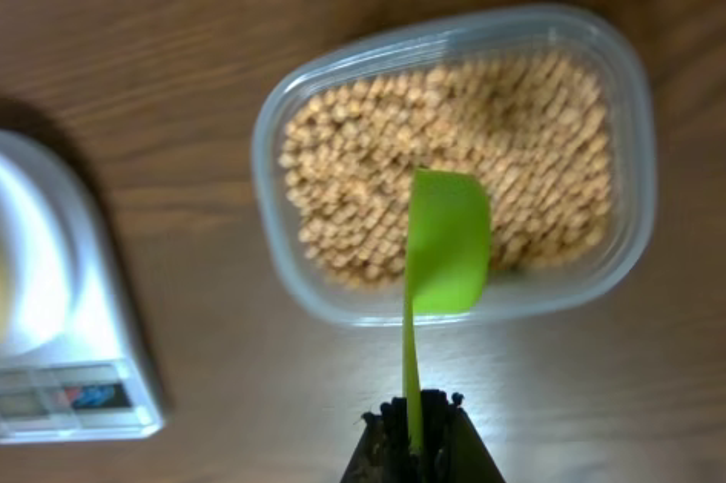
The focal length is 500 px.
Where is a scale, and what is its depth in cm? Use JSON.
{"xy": [59, 385], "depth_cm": 34.9}
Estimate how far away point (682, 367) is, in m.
0.27
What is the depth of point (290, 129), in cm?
21.8
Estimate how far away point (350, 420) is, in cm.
32.8
